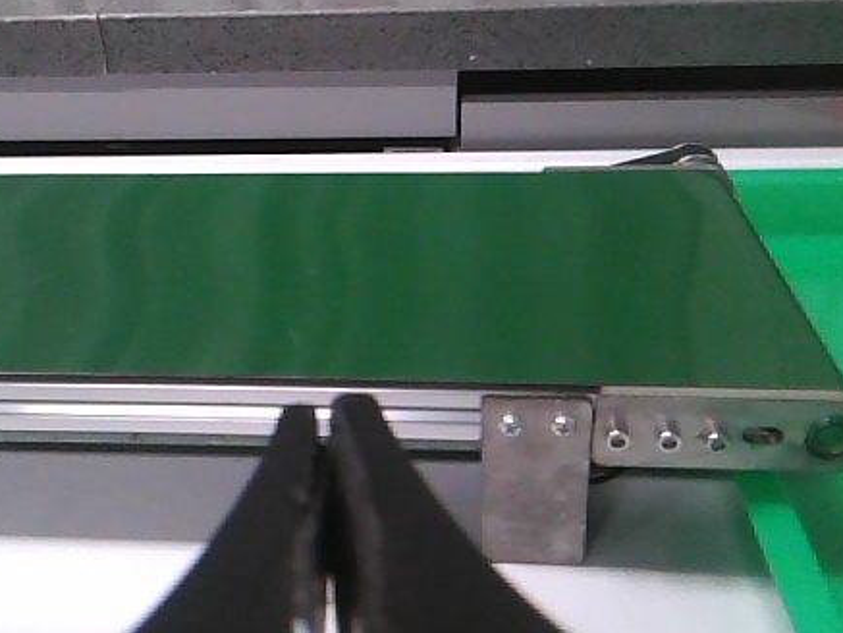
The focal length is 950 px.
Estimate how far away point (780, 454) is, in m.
0.284
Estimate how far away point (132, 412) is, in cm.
30.9
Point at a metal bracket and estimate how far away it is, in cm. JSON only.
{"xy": [533, 437], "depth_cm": 29.4}
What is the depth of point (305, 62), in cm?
58.5
